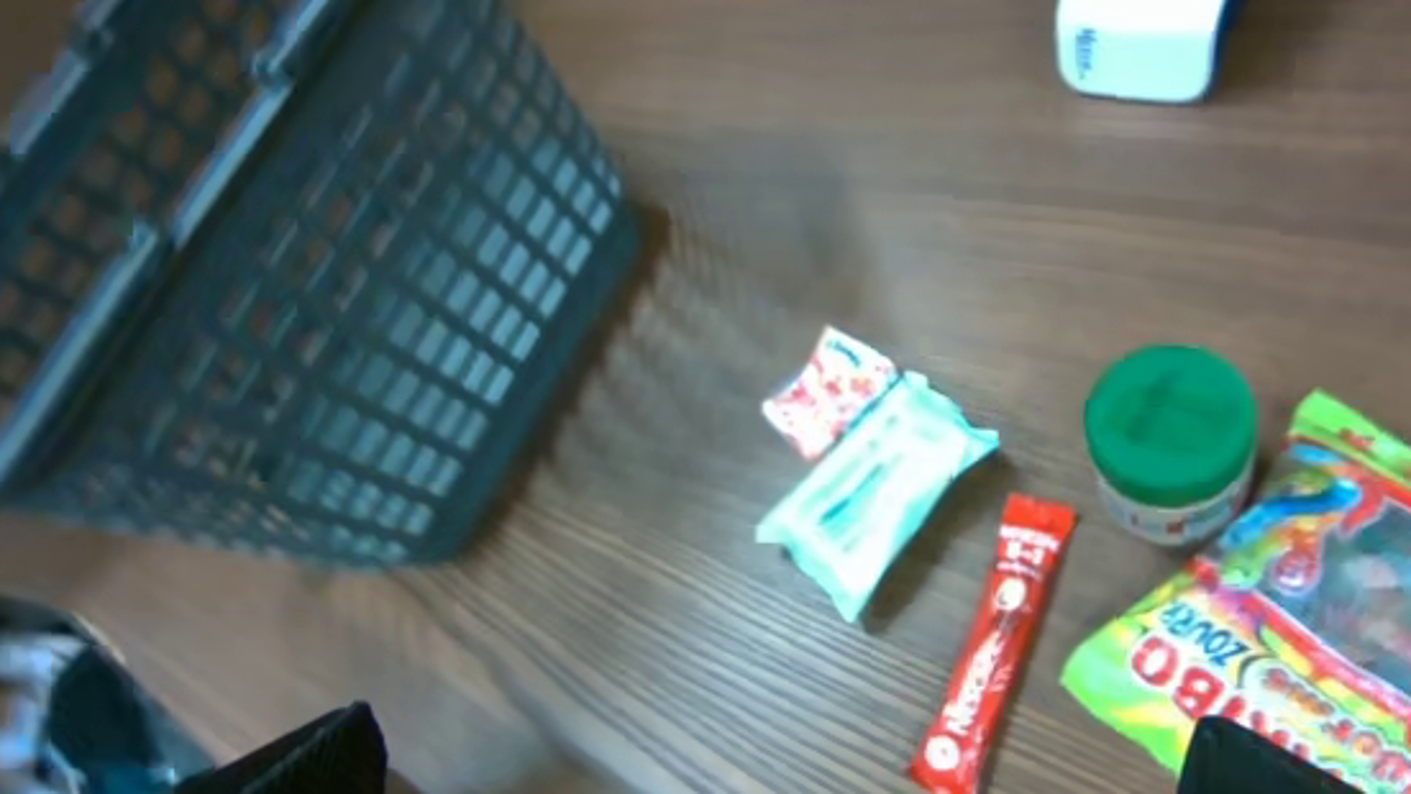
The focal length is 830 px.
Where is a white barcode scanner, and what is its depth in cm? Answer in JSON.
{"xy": [1138, 37], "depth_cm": 46.2}
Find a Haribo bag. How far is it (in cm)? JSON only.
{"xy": [1384, 615], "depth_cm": 32.8}
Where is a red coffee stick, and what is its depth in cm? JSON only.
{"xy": [1035, 526], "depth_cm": 42.6}
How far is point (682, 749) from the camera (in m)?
0.47
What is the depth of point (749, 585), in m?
0.49
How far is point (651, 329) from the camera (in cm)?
60.5
